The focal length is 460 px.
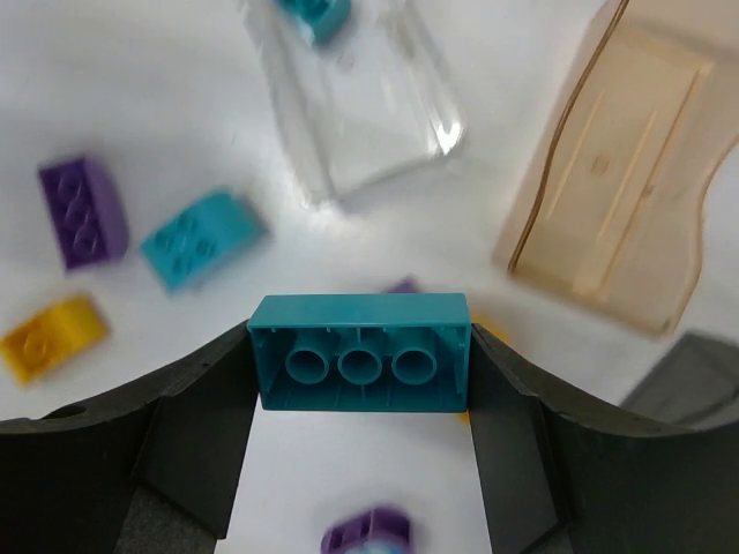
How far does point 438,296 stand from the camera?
14.0 centimetres

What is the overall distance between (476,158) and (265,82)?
0.433 feet

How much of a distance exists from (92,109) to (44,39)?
0.163ft

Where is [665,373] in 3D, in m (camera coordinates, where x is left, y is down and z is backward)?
(-0.165, 0.058, -0.260)

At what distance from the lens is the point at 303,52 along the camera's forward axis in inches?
10.36

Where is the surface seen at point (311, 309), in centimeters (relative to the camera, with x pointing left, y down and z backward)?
(2.0, 1.1, -13.4)

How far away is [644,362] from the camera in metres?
0.268

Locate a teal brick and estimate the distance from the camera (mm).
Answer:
[360,368], 133 mm

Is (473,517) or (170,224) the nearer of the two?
(170,224)

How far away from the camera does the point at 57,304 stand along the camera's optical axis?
0.266 meters

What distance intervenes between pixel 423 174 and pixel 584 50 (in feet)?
0.376

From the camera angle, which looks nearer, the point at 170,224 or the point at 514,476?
the point at 514,476

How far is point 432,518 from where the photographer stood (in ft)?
0.928

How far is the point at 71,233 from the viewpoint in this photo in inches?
10.24

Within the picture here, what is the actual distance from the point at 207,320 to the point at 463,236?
165 mm

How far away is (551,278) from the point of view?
0.872ft

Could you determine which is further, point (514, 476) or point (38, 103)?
point (38, 103)

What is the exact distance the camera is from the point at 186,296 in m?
0.279
